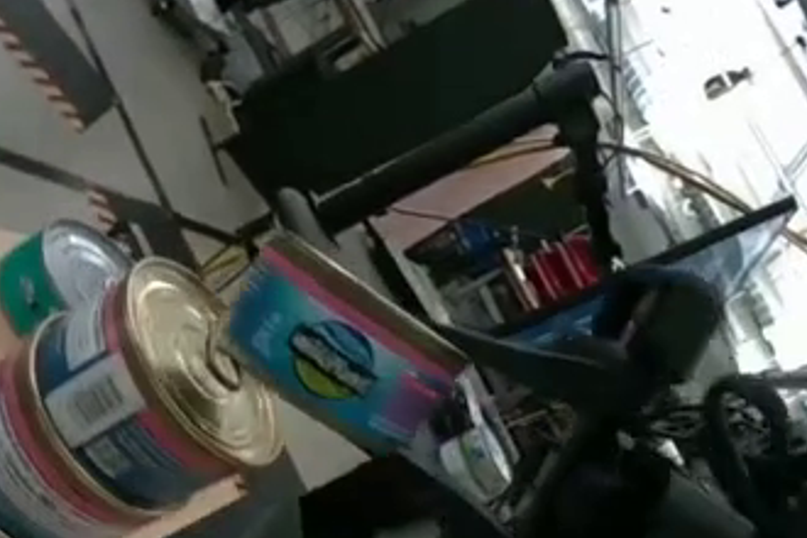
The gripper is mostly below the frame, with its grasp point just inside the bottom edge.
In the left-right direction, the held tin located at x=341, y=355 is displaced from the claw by 6 centimetres left.
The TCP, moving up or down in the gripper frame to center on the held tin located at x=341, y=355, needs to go 3 centimetres down.
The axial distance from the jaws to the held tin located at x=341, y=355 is 15 centimetres.
